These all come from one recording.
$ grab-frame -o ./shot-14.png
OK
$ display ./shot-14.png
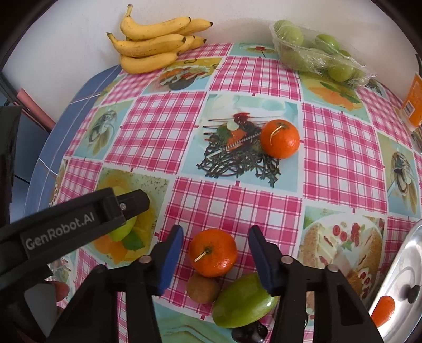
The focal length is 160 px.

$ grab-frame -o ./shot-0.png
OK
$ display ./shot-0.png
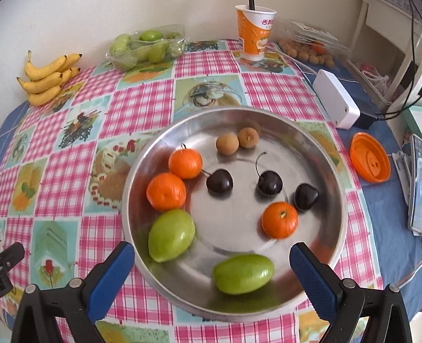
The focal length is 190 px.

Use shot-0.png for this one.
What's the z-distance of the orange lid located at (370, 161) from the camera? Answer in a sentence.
It's about 0.215 m away.
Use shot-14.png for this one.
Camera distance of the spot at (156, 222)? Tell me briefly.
Depth: 0.147 m.
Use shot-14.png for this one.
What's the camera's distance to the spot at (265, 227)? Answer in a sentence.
The depth is 0.128 m.
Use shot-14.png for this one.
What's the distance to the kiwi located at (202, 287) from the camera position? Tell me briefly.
Roughly 0.102 m.
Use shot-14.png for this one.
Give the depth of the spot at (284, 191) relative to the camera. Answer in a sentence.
I'd estimate 0.134 m.
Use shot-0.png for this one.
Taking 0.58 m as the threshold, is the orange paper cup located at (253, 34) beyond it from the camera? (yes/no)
No.
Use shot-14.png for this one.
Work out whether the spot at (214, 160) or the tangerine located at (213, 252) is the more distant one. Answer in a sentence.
I'd go with the spot at (214, 160).
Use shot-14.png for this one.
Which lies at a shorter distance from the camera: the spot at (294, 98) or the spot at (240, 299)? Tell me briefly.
Should be the spot at (240, 299).
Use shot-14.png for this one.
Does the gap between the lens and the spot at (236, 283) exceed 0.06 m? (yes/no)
Yes.
